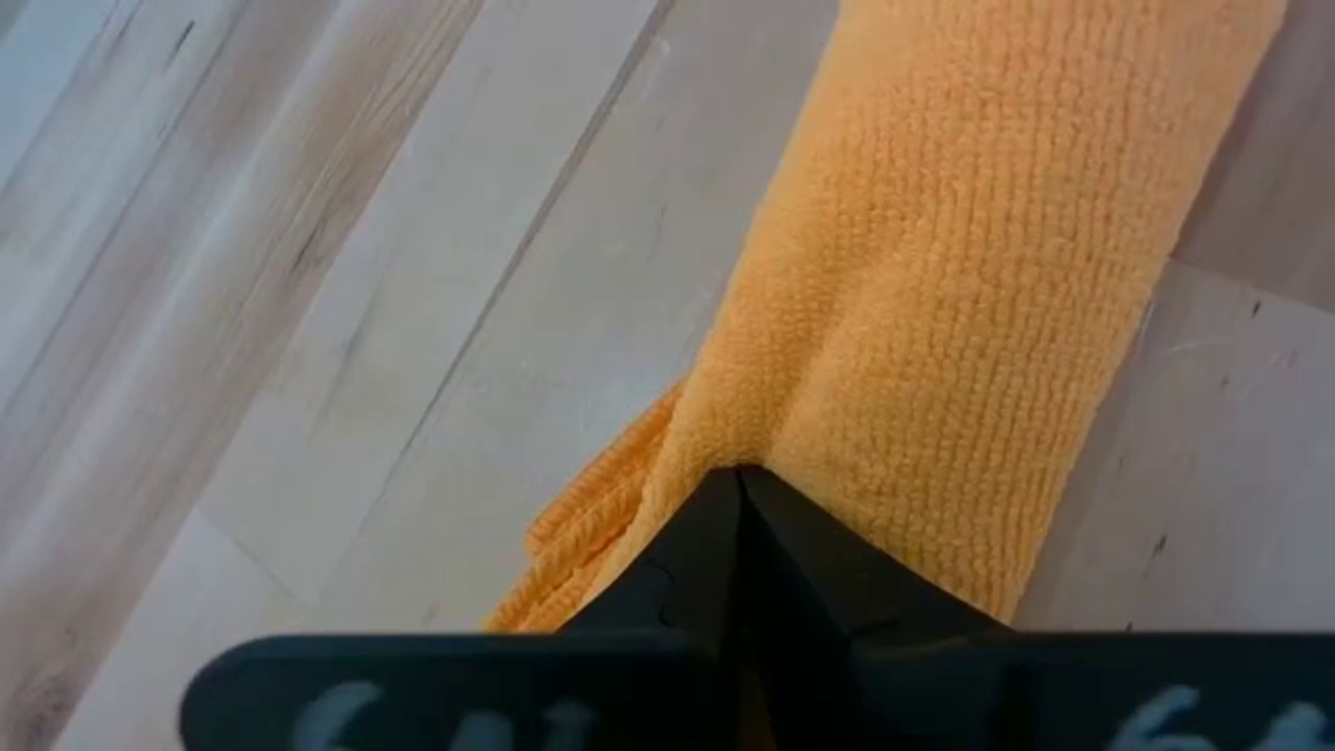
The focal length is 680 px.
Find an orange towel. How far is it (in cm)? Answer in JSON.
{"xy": [1012, 124], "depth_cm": 9.0}
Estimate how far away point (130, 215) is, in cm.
17.8
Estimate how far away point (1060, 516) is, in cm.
10.4
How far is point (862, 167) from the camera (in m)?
0.10
